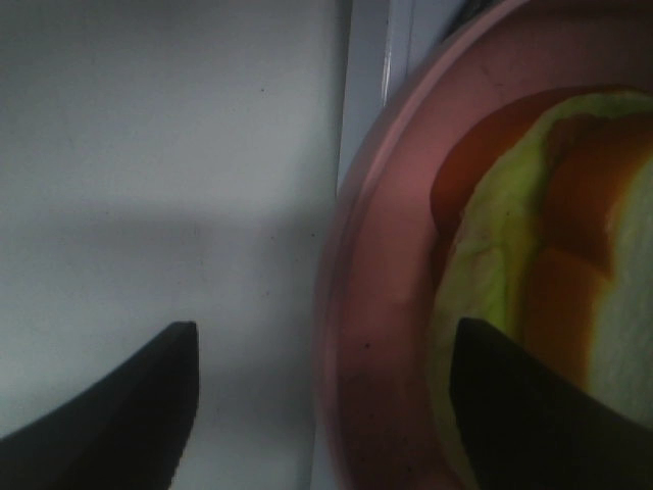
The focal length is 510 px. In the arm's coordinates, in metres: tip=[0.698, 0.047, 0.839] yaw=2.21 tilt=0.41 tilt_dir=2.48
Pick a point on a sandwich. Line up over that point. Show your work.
Sandwich: at (541, 256)
Going straight down, the gripper lands at: (231, 247)
Error right in the picture ~ 0.081 m
Error up in the picture ~ 0.010 m
Picture right, in the arm's axes = (cos(yaw), sin(yaw)) = (cos(2.21), sin(2.21)) = (-0.597, 0.803)
Picture up, in the arm's axes = (-sin(yaw), cos(yaw)) = (-0.803, -0.597)
Move = error right * picture right + error up * picture up = 0.081 * (-0.597, 0.803) + 0.010 * (-0.803, -0.597) = (-0.056, 0.059) m
New position = tip + move = (0.698, 0.047) + (-0.056, 0.059) = (0.642, 0.106) m
Length of the move = sqrt((-0.056)**2 + 0.059**2) = 0.081 m
Lined up before moving (within 0.02 m)? 0.081 >= 0.02, so no
